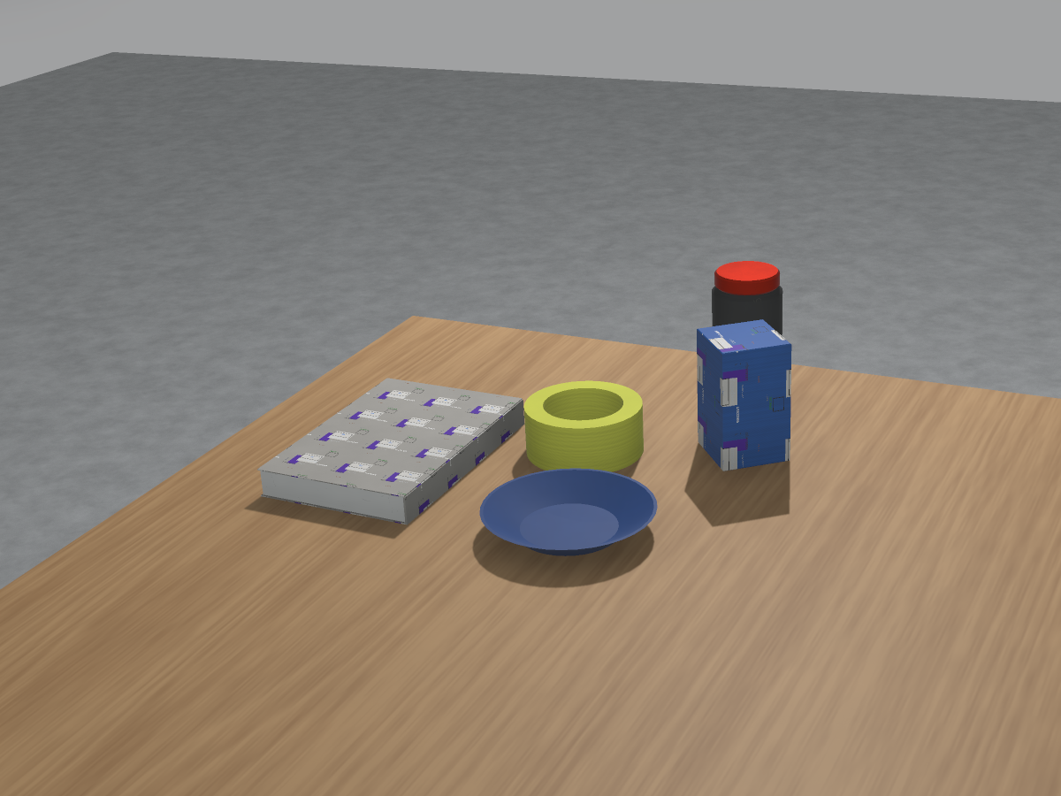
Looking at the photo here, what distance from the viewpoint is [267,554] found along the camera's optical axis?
1.380 meters

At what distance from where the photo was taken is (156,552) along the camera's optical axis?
4.576ft

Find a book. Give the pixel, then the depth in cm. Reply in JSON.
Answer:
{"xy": [393, 450], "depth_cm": 149.6}

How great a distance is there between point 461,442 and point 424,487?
0.083 m

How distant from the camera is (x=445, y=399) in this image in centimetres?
160.1

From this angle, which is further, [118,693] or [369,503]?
[369,503]

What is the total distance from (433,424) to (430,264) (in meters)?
2.864

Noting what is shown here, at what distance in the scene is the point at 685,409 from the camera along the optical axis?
5.299 feet

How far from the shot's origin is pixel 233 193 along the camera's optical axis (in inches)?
202.15

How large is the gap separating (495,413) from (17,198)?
4044 millimetres

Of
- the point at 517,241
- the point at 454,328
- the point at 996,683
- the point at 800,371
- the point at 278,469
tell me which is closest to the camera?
the point at 996,683

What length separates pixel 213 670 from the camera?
1216 millimetres

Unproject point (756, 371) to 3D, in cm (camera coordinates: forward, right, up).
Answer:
(145.2, 20.3, 2.3)

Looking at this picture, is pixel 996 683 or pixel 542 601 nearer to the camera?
pixel 996 683

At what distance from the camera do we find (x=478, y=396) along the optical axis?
1602 millimetres

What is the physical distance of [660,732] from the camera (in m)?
1.114

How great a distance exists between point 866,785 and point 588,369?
29.54 inches

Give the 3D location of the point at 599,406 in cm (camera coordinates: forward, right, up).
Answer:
(156.0, 6.6, -0.8)
